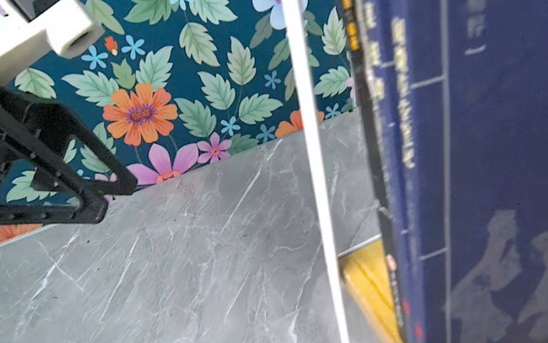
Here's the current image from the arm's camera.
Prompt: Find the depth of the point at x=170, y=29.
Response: ~64.2 cm.

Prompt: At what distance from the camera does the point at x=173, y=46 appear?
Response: ~65.3 cm.

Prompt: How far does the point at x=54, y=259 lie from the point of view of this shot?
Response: ~57.5 cm.

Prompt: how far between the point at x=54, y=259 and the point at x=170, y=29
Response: ~33.8 cm.

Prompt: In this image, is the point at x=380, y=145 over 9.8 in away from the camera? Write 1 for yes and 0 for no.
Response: 0

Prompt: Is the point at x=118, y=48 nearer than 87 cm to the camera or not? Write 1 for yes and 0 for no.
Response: 1

